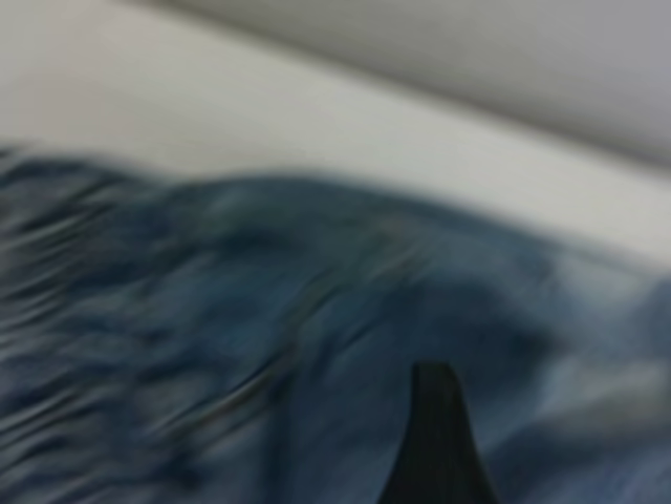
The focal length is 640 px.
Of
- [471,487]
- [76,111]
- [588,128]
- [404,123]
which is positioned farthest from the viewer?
[588,128]

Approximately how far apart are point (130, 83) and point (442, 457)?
152 millimetres

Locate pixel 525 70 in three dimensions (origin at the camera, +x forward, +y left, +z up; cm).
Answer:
(32.4, -9.2, 9.5)

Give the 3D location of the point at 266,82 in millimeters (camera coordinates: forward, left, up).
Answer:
(224, 26, 62)

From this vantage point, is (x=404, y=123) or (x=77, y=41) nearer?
(x=77, y=41)

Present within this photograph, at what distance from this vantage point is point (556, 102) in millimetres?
339

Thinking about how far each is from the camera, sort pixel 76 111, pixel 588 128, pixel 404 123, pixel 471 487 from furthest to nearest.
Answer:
pixel 588 128, pixel 404 123, pixel 76 111, pixel 471 487

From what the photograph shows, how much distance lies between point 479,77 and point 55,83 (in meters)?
0.191

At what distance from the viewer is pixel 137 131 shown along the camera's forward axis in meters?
0.192

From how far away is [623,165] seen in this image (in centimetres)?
35.6

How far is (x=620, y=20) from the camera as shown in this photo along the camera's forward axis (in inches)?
12.92

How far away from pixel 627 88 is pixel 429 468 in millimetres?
334

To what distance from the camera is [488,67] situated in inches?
12.01

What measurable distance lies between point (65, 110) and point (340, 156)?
9.5 centimetres

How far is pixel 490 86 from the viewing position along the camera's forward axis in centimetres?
30.5

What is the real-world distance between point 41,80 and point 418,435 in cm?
14.6

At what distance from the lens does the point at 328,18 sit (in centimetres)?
24.7

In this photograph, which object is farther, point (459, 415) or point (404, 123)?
point (404, 123)

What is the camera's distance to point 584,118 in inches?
14.03

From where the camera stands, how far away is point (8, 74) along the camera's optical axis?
0.571 feet

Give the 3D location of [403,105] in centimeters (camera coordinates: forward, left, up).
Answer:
(26.3, -2.5, 6.3)

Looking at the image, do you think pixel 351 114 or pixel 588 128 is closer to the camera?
pixel 351 114

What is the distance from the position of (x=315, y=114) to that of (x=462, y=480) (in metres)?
0.171
